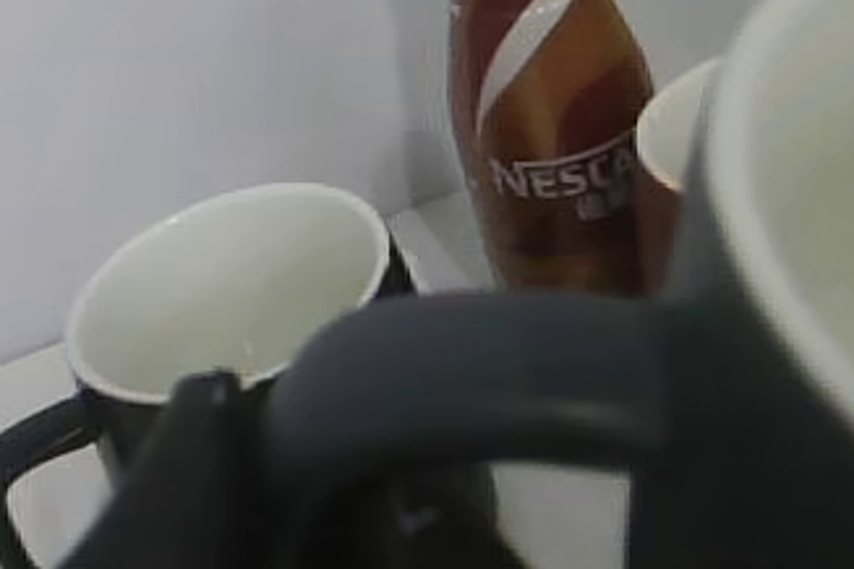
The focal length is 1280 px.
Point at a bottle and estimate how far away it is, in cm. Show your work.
Position in the image: (549, 79)
Edges: (452, 43), (626, 25)
Span in the image = sqrt((626 - 452)^2 + (43 - 25)^2) = 175 px
Real span: about 4.6 cm
Depth = focal length * real span / span in the image = 1280 * 4.6 / 175 = 33.6 cm
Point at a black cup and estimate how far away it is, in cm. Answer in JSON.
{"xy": [231, 283], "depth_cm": 33.4}
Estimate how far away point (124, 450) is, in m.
0.282
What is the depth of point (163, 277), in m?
0.330
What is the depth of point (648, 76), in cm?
35.2
